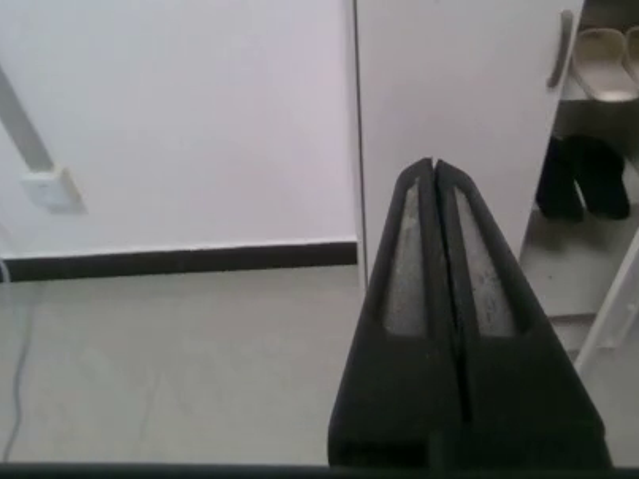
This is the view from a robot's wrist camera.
Which of the white wall socket or the handle has the larger y coordinate if y increases downward in the image?
Answer: the white wall socket
If an outpainting tool extended the scene outward past the handle, away from the white wall socket, which border would grow, right or left?
Answer: right
Stretching a string straight from the camera to each, which of the white wall socket or the handle needs more string?
Answer: the white wall socket
To focus on the handle instead of the white wall socket, should a photographer set the lens farther or nearer?
Answer: nearer
From the camera's view, can you rule out the handle being to the left of the white wall socket?
Answer: yes
